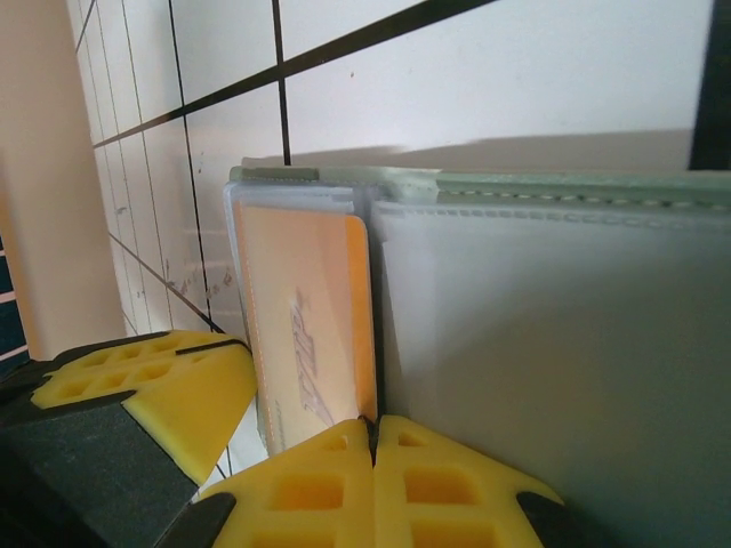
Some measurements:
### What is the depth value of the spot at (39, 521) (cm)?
The depth is 12.7 centimetres.

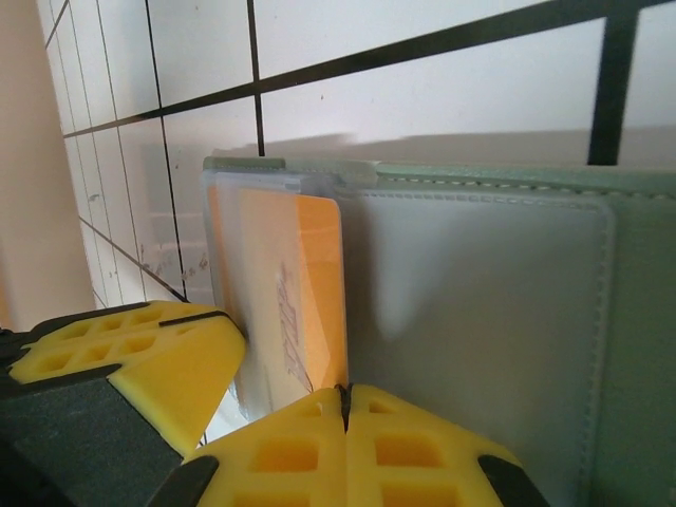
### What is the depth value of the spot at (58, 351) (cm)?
The depth is 12.8 centimetres.

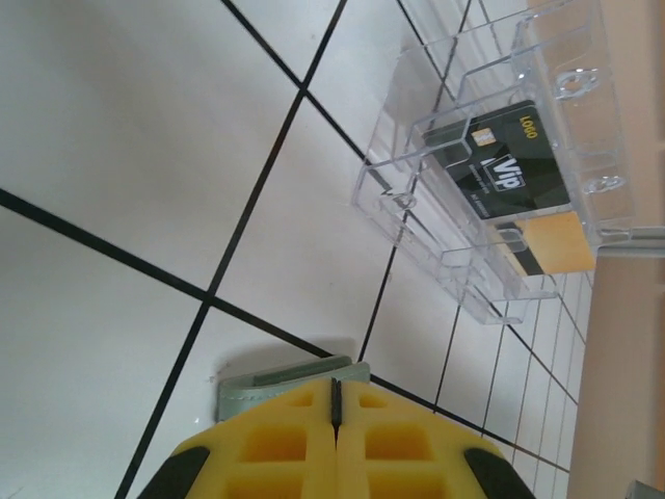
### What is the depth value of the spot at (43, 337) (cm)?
The depth is 11.1 centimetres.

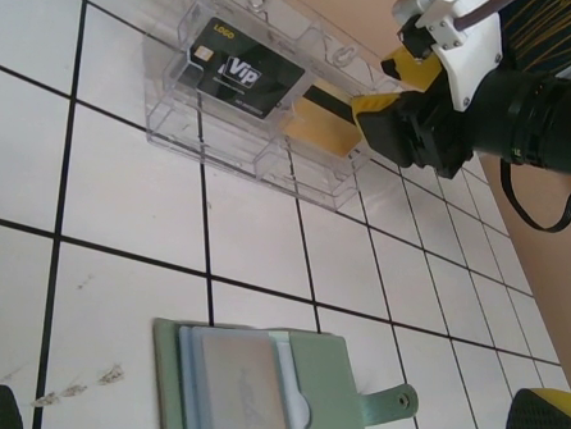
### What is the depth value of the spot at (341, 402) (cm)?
The depth is 34.3 centimetres.

